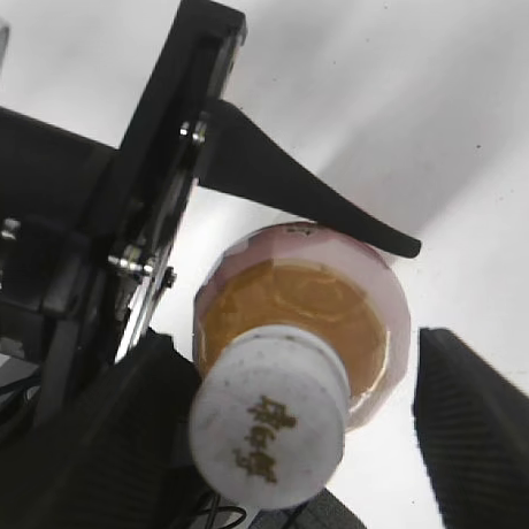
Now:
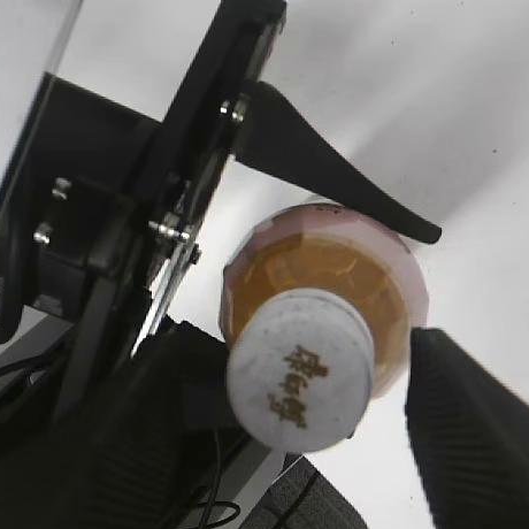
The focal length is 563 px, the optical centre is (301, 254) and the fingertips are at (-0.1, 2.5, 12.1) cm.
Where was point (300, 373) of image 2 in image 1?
[266, 425]
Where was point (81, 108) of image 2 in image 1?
[26, 140]
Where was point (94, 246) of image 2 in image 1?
[49, 289]
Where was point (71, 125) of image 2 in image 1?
[20, 159]
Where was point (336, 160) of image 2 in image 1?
[305, 178]
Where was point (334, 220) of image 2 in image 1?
[305, 242]
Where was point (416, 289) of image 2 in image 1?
[396, 309]
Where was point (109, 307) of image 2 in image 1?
[74, 347]
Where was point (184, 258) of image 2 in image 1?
[154, 285]
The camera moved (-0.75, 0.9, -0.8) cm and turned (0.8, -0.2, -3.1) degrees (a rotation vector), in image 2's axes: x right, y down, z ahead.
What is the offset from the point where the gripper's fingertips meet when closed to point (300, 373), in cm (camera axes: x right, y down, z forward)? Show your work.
Match in image 1: (266, 425)
Lens distortion: small
Without the rotation = (266, 425) rotated by (-0.8, 0.2, 3.1) degrees = (258, 431)
Parallax in y = 431 - 373 = 58 px
Pixels from centre = 431 - 254 = 177 px
Depth = (focal length * move down - pixels from centre * move ahead) / parallax = (563 * 0.9 - 177 * (-0.8)) / 58 = (506.7 - (-141.6)) / 58 = 648.3 / 58 = 11.2 cm
Right of the camera = (x - centre x) * depth / focal length = (300 - 301) * 11.2 / 563 = 0.0 cm
Down from the camera = (y - centre y) * depth / focal length = (373 - 254) * 11.2 / 563 = 2.4 cm
Offset = (right, down, depth) - fingertips = (0.0, 2.4, 11.2) - (-0.1, 2.5, 12.1) = (0.1, -0.1, -0.9) cm
Would closing now pinch that exact spot? yes
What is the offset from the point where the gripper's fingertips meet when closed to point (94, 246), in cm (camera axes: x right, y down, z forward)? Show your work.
Match in image 1: (49, 289)
Lens distortion: small
Without the rotation = (49, 289) rotated by (-0.8, 0.2, 3.1) degrees = (49, 283)
Parallax in x = 49 - 94 = -45 px
Pixels from centre = 49 - 301 = -252 px
Depth = (focal length * move right - pixels from centre * move ahead) / parallax = (563 * (-0.75) - (-252) * (-0.8)) / (-45) = (-422.25 - 201.6) / (-45) = -623.85 / (-45) = 13.9 cm
Right of the camera = (x - centre x) * depth / focal length = (94 - 301) * 13.9 / 563 = -5.1 cm
Down from the camera = (y - centre y) * depth / focal length = (246 - 254) * 13.9 / 563 = -0.2 cm
Offset = (right, down, depth) - fingertips = (-5.1, -0.2, 13.9) - (-0.1, 2.5, 12.1) = (-5.0, -2.7, 1.8) cm
Would closing now pinch that exact spot? no
